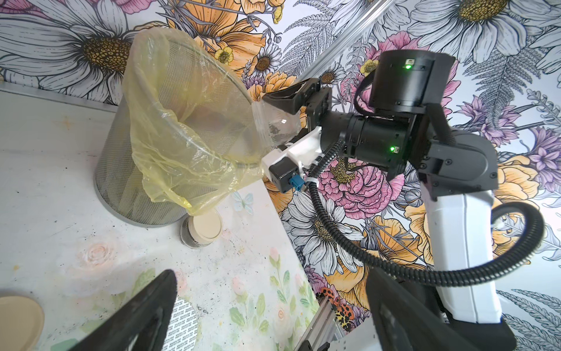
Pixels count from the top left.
I need the actual distance from pixel (187, 199) to pixel (312, 127), not the on-screen one.
21.3 cm or so.
From the camera, how far is pixel (112, 79)?
Estimated at 46.8 cm.
Depth reading at pixel (213, 98)?
About 44.3 cm.
What's nearer the camera in this picture, pixel (133, 118) or pixel (187, 199)?
Closer: pixel (133, 118)
How far off is pixel (269, 30) from whoever took this picture?
About 56.5 cm.
what is distance of pixel (401, 119) to the camera
I'd say 24.9 cm.
